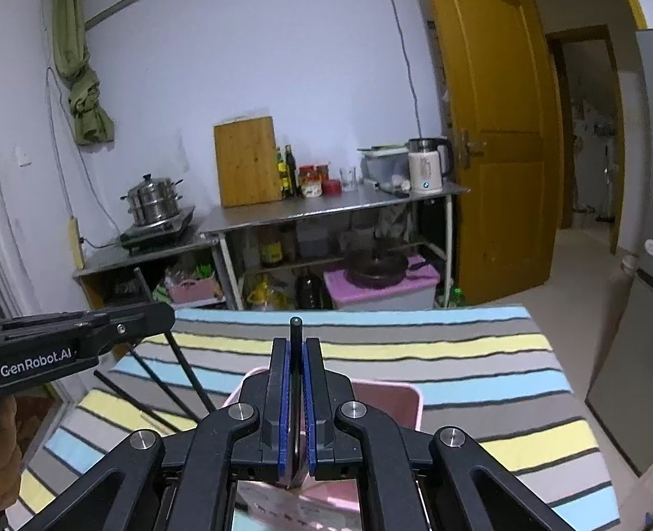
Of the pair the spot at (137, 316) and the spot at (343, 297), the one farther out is the spot at (343, 297).
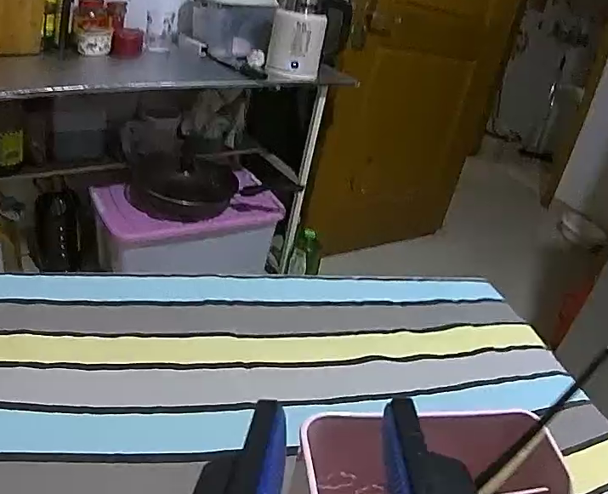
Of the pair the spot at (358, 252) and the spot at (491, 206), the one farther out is the spot at (491, 206).
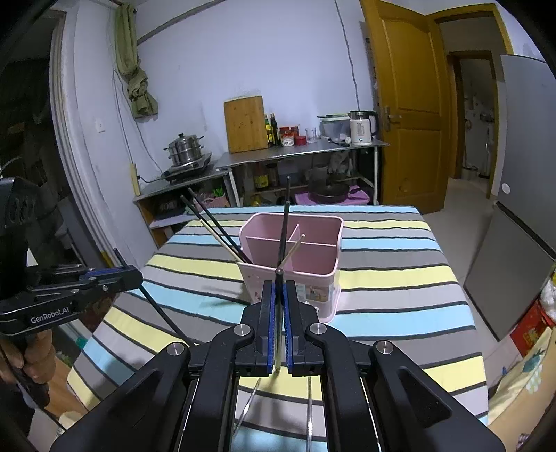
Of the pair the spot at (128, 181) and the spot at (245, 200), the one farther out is the spot at (245, 200).
